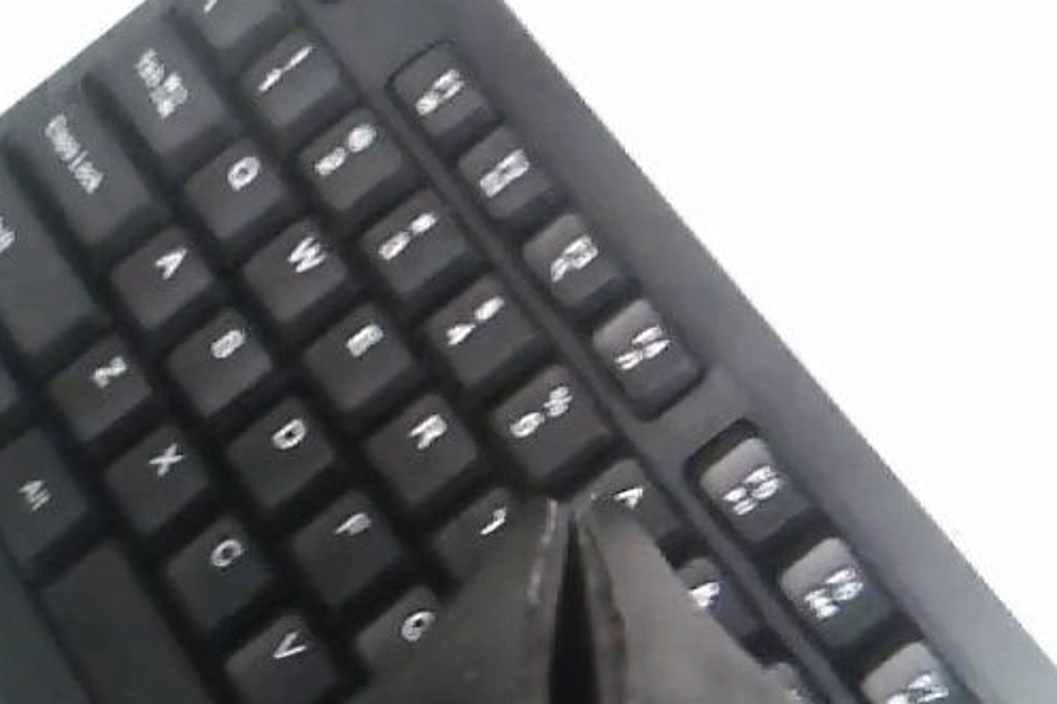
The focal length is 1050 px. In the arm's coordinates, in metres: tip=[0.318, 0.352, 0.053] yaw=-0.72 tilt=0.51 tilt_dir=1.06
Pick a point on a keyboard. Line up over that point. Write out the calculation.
Keyboard: pixel (305, 281)
Where the gripper would land: (591, 590)
Offset right in the image ≈ -0.049 m
Offset up in the image ≈ 0.050 m
Image right, in the arm's axes = (cos(yaw), sin(yaw)) = (cos(-0.72), sin(-0.72)) = (0.752, -0.659)
Image up, in the arm's axes = (-sin(yaw), cos(yaw)) = (0.659, 0.752)
Move = offset right * image right + offset up * image up = -0.049 * (0.752, -0.659) + 0.050 * (0.659, 0.752) = (-0.004, 0.070) m
New position = tip + move = (0.318, 0.352) + (-0.004, 0.070) = (0.314, 0.422) m
Distance to move = sqrt((-0.004)^2 + 0.070^2) = 0.070 m
Lined up already (within 0.02 m)? 0.070 >= 0.02, so no
